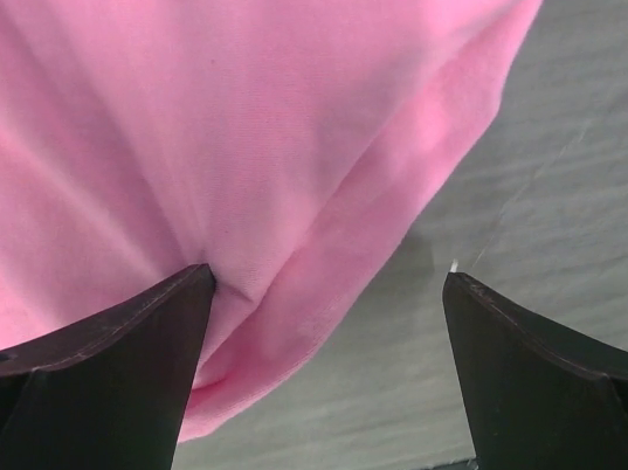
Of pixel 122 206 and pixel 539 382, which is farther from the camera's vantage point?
pixel 122 206

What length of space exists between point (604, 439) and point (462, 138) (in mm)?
96

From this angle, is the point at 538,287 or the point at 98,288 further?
the point at 538,287

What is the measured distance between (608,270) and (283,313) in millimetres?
125

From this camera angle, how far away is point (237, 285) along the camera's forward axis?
0.147 meters

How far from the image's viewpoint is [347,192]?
0.143 metres

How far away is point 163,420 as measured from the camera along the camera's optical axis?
0.378 ft

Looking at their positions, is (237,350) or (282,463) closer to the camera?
(237,350)

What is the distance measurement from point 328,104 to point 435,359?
107mm

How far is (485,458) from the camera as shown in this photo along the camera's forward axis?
111 millimetres

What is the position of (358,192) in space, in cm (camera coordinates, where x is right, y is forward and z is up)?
(1.4, 14.2, 1.3)

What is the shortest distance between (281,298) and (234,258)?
2.0cm

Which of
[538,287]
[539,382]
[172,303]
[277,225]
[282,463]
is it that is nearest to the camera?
[539,382]

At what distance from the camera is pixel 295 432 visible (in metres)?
0.184

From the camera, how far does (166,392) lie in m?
0.116

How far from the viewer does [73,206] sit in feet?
0.443

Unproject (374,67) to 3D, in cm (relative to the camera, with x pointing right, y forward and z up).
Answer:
(1.7, 12.8, 4.7)

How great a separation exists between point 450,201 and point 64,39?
0.405 feet

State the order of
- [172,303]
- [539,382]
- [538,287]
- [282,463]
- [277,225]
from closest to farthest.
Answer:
[539,382] → [172,303] → [277,225] → [538,287] → [282,463]

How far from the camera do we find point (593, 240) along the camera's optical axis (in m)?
0.164

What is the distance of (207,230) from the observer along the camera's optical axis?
0.142m

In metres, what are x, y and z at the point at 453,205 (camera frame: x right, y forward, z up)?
(0.047, 0.154, 0.010)

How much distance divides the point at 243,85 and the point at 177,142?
25mm
